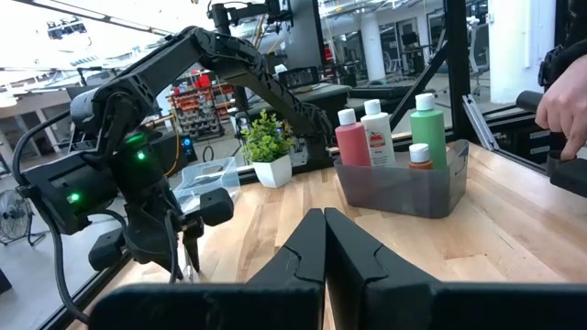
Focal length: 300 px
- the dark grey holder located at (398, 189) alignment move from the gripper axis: right: 14.6 cm and down: 13.1 cm
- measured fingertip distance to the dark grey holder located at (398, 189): 37.6 cm
